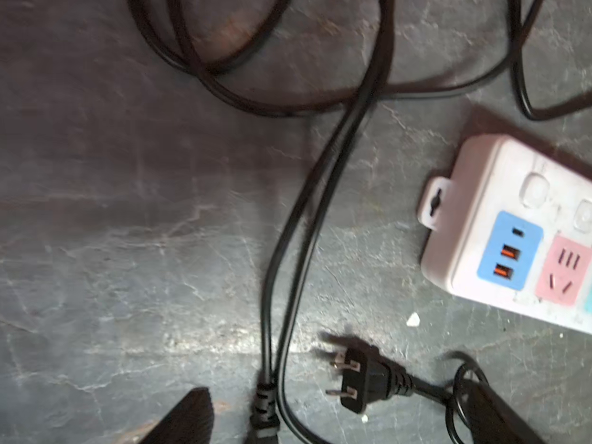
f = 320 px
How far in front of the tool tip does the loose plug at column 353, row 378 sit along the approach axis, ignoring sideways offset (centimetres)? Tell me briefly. 5.5 centimeters more.
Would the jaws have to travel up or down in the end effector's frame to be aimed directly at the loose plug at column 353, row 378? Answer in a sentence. You'd move down.
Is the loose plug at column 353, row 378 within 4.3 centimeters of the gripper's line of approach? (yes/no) no
